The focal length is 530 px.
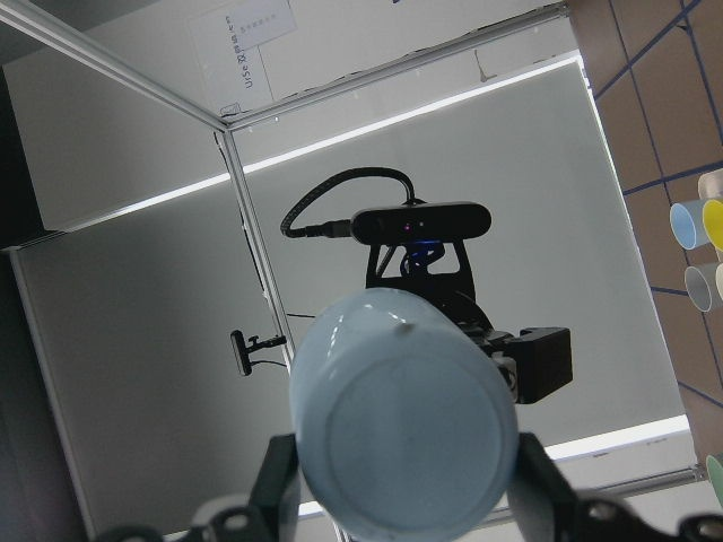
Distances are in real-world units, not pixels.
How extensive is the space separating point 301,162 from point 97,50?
5.028 ft

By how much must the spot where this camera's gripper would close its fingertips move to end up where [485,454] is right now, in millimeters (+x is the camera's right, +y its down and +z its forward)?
(19, -12, -29)

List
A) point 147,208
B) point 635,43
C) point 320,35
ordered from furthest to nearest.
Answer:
point 147,208
point 320,35
point 635,43

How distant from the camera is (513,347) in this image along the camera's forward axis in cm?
24.1

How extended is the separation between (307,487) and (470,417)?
0.141ft

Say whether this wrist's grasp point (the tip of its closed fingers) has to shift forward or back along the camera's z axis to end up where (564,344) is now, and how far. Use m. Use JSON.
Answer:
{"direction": "forward", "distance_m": 0.095}

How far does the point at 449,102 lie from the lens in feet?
7.268

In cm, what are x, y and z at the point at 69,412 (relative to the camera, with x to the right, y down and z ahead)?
(-148.9, 71.8, 265.0)

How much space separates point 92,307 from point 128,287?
229 millimetres

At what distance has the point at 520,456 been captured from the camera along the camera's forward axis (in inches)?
5.30

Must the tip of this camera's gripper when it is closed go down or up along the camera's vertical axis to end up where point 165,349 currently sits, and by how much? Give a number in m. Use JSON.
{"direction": "down", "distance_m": 0.321}

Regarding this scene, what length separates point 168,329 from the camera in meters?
2.523

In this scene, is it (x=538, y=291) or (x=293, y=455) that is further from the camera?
(x=538, y=291)

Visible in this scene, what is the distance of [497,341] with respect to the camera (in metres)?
0.254

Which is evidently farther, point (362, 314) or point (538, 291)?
point (538, 291)

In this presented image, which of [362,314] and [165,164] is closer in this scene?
[362,314]

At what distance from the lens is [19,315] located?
2.696 metres

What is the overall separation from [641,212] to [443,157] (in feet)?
3.703

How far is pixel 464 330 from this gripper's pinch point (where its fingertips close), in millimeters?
128

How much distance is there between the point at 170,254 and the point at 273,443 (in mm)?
2528

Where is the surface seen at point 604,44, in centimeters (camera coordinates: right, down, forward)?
(51.0, -47.9, 110.8)

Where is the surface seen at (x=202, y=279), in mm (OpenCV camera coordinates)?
(-759, 40, 2477)

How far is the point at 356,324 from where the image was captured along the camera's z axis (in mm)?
146

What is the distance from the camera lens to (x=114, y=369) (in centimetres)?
259.2

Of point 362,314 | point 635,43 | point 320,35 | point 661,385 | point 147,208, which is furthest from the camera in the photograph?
point 147,208

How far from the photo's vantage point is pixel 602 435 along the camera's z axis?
7.129 ft

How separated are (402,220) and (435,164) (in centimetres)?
197.8
